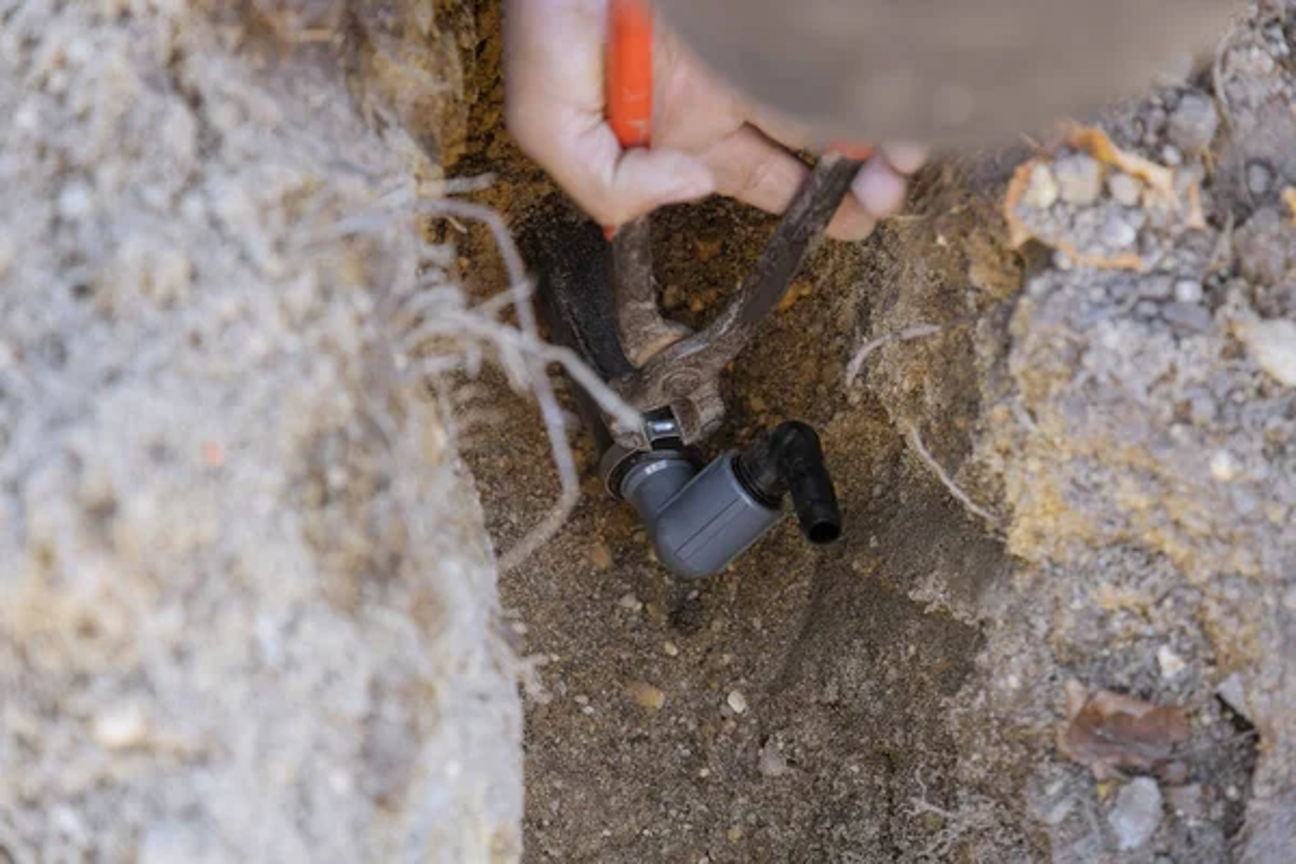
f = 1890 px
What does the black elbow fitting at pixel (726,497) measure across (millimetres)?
40

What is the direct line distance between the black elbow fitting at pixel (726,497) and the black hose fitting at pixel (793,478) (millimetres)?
33

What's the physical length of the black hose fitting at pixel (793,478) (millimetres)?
45

